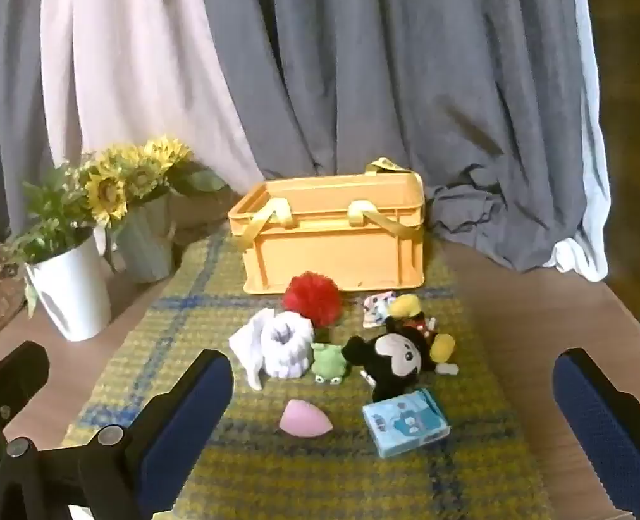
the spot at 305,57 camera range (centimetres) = 64.5
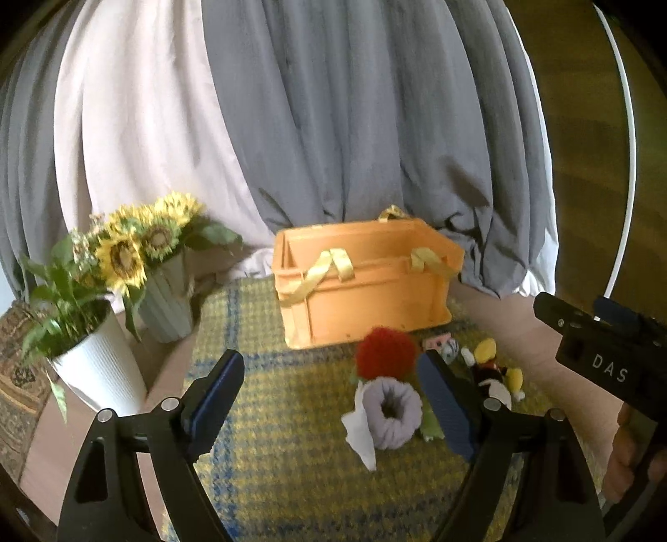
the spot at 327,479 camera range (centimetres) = 21.4
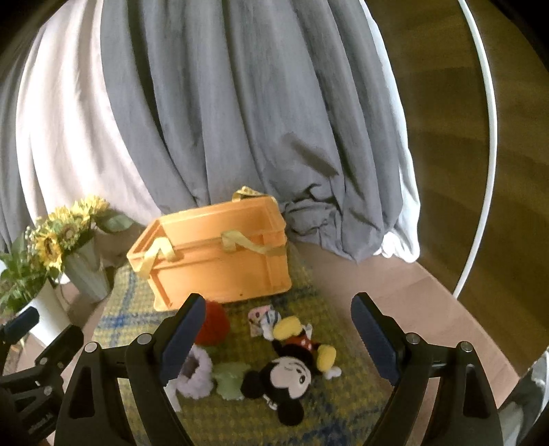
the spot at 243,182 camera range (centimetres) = 49.4
